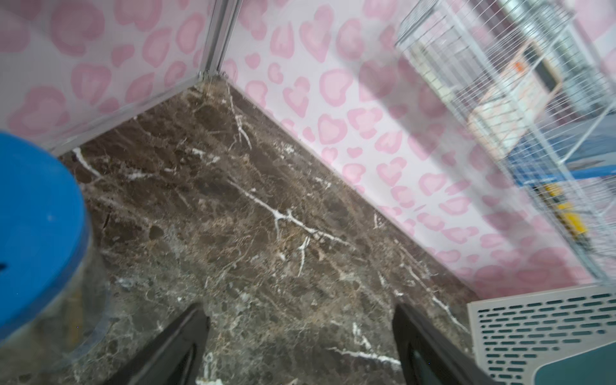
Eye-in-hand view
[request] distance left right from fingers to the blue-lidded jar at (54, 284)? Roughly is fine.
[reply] 0.08 metres left.
